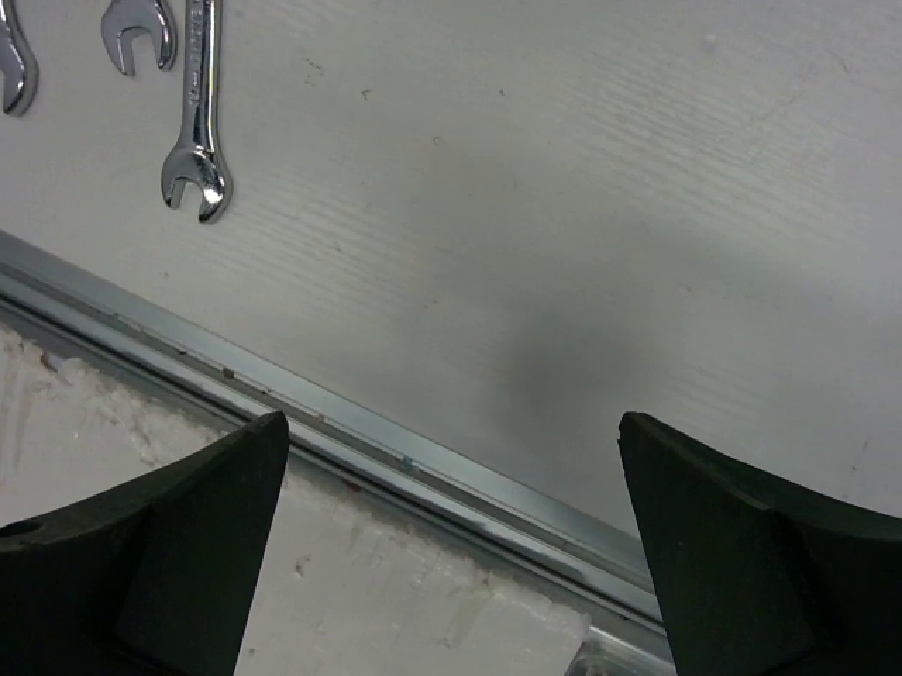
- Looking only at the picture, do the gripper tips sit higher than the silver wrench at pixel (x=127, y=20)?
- No.
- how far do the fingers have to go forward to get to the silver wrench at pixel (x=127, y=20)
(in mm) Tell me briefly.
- About 153 mm.
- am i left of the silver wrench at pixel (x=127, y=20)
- No
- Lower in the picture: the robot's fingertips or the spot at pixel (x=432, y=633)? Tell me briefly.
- In the picture, the spot at pixel (x=432, y=633) appears lower than the robot's fingertips.
